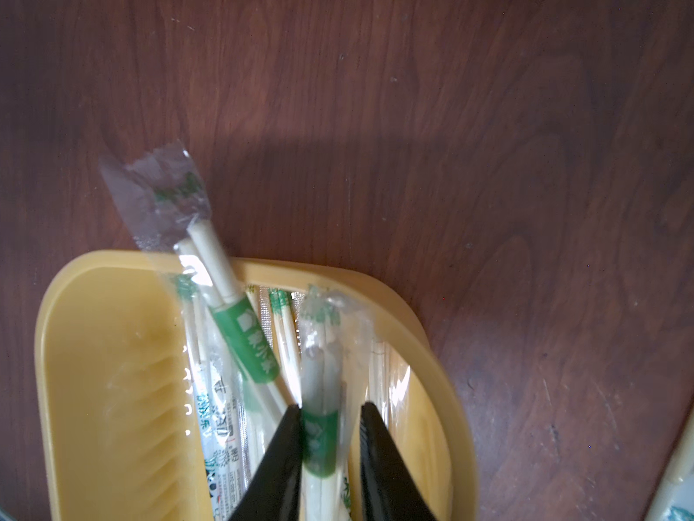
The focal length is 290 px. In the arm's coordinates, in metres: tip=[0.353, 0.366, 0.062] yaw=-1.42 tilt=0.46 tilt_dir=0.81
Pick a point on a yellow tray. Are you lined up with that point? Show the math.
Yellow tray: at (123, 460)
Going straight down, the gripper lands at: (339, 424)
Error right in the picture: about -0.116 m
Error up in the picture: about -0.049 m
Picture right, in the arm's axes = (cos(yaw), sin(yaw)) = (cos(-1.42), sin(-1.42)) = (0.150, -0.989)
Picture up, in the arm's axes = (-sin(yaw), cos(yaw)) = (0.989, 0.150)
Move = error right * picture right + error up * picture up = -0.116 * (0.150, -0.989) + (-0.049) * (0.989, 0.150) = (-0.066, 0.107) m
New position = tip + move = (0.353, 0.366) + (-0.066, 0.107) = (0.287, 0.473) m
Length of the move = sqrt((-0.066)^2 + 0.107^2) = 0.126 m
Lined up (within 0.02 m)? 0.126 >= 0.02, so no
